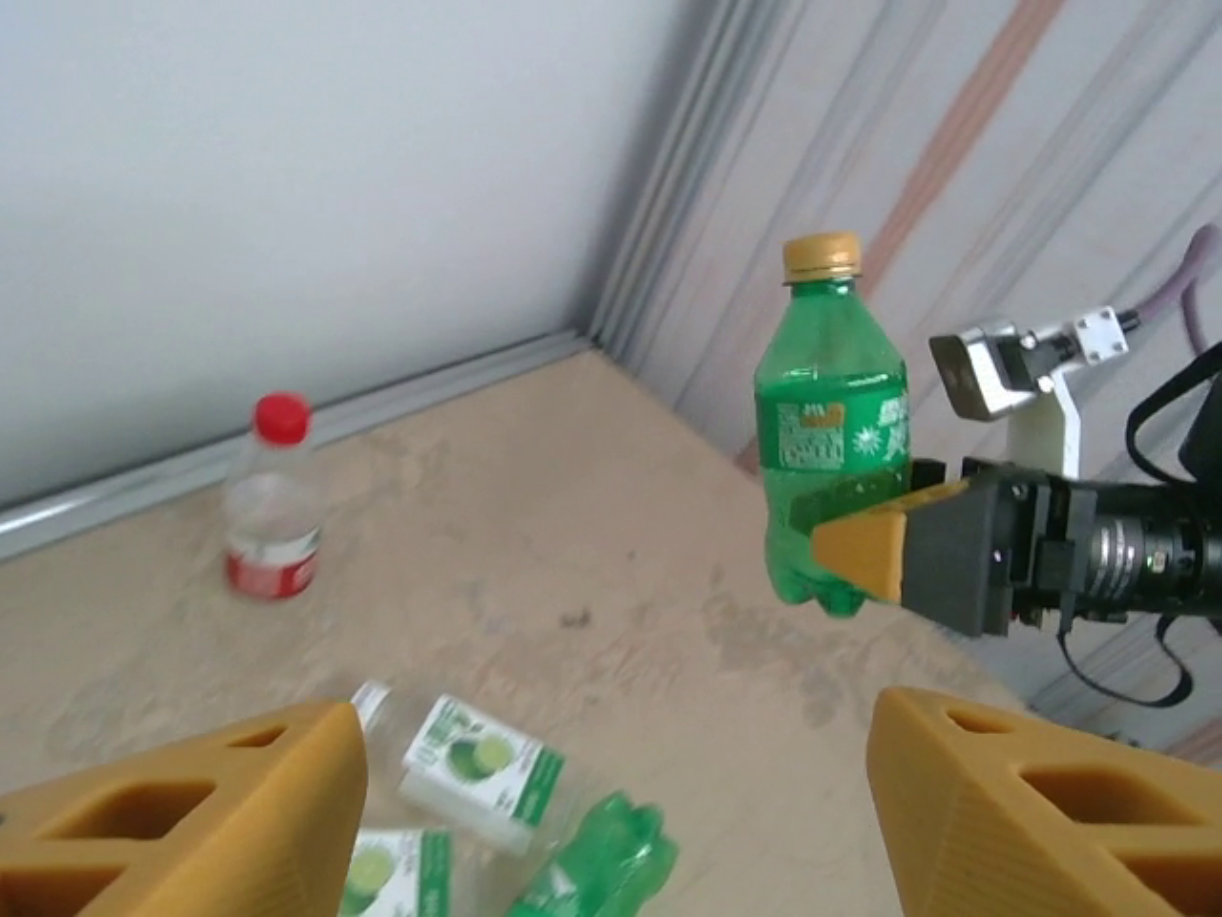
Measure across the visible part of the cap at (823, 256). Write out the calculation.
True size: about 3.1 cm
Edges: (783, 261), (861, 252)
Size in pixels = sqrt((861 - 783)^2 + (261 - 252)^2) = 79 px
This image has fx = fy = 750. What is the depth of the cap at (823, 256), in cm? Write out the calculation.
Distance = focal length * true size / size in pixels = 750 * 3.1 / 79 = 29.4 cm
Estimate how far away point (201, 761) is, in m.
0.074
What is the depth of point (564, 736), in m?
0.546
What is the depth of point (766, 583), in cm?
73.6
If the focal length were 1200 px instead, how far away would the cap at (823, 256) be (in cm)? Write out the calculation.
Distance = focal length * true size / size in pixels = 1200 * 3.1 / 79 = 47.1 cm
